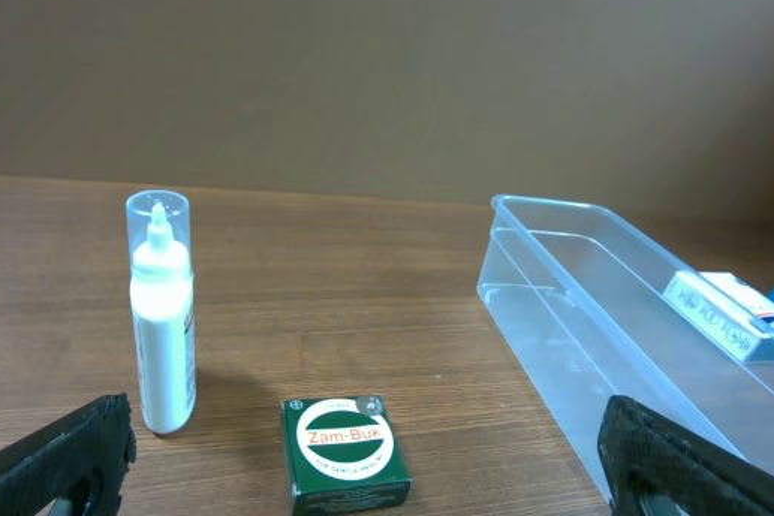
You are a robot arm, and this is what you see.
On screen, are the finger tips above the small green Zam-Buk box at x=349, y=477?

yes

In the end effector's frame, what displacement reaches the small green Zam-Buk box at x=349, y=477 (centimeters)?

1.0 cm to the left, 15.0 cm down, 10.6 cm forward

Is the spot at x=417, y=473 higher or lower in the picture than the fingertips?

lower

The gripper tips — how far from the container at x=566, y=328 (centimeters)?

approximately 28.0 cm

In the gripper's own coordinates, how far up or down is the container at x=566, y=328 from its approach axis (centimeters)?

12.6 cm down

